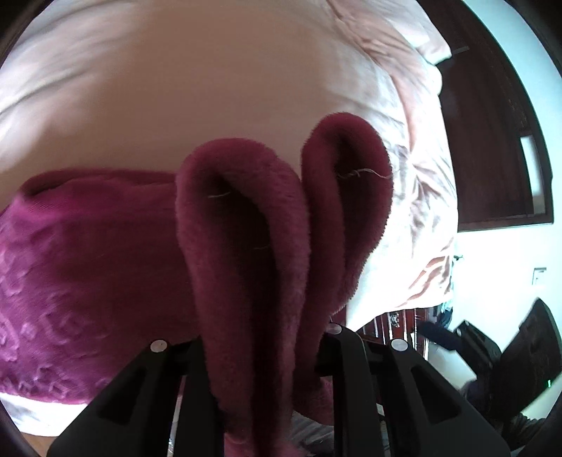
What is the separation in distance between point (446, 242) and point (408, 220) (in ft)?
0.816

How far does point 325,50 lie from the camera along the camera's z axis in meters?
0.357

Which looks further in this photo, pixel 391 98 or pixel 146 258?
pixel 391 98

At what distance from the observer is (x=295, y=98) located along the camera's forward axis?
0.317m

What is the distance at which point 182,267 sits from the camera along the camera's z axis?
0.183 metres

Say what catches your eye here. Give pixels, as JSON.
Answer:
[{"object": "dark door", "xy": [492, 140]}, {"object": "pants", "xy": [245, 246]}]

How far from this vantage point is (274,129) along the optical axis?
0.292 metres

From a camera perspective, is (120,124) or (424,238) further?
(424,238)

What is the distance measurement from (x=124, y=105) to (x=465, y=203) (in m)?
1.204

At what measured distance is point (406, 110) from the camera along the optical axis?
19.14 inches

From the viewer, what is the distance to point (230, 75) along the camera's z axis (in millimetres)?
258

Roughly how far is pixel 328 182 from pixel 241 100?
274 millimetres

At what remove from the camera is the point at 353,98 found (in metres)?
0.375

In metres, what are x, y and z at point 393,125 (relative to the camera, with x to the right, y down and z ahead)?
(0.284, -0.270, 0.443)

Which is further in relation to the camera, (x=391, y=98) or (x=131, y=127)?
(x=391, y=98)

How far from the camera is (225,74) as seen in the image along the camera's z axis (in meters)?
0.254

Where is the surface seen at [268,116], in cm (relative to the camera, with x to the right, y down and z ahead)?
(-1.7, -17.1, 28.8)

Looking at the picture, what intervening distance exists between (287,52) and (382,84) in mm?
272
